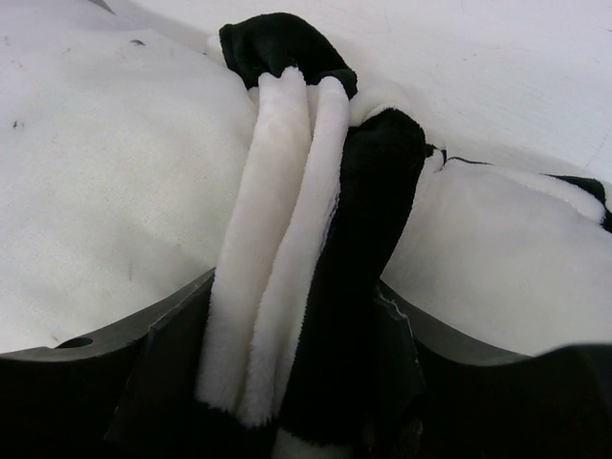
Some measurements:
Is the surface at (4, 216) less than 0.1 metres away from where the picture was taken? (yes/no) No.
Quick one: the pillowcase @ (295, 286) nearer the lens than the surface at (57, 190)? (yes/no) Yes.
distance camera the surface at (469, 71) Approximately 265 millimetres.
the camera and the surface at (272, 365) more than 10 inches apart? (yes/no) No.
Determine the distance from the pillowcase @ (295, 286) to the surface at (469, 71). Approximately 226 millimetres.
